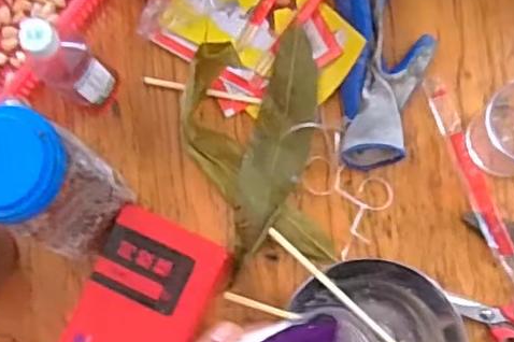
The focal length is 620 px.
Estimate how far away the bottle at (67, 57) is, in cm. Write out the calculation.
Endpoints: (18, 30), (114, 90)
True size ~ 12.0 cm
Apparent size = sqrt((114 - 18)**2 + (90 - 30)**2) = 113 px
Distance from the camera = focal length * true size / apparent size = 620 * 12.0 / 113 = 65.8 cm
